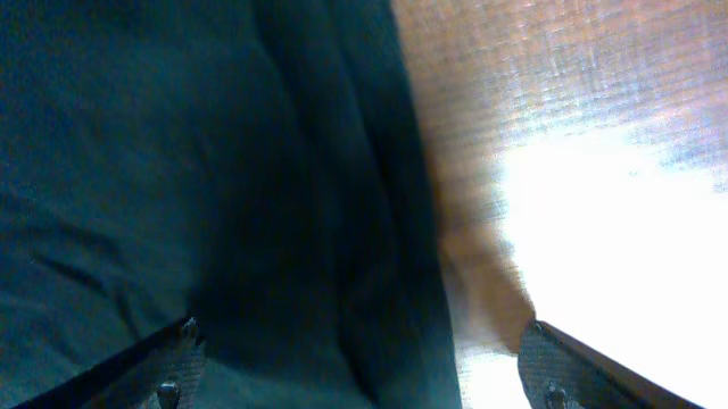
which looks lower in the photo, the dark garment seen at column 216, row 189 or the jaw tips the jaw tips
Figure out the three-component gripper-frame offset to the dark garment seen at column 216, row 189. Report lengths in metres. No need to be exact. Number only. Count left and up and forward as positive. +0.03, +0.04, +0.01
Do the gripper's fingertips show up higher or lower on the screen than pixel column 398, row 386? higher
